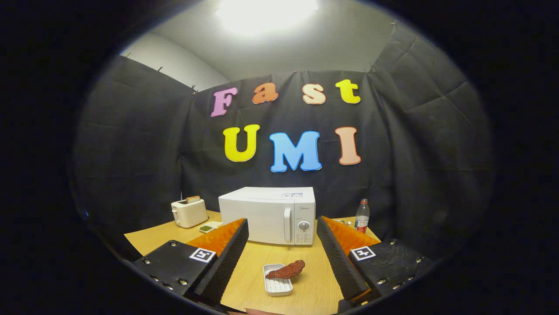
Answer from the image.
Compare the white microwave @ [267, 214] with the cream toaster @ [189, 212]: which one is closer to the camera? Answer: white microwave
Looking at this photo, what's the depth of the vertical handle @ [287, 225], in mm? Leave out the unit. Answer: 463
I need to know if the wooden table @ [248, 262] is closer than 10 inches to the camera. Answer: No.
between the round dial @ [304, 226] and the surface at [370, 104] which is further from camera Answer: surface at [370, 104]
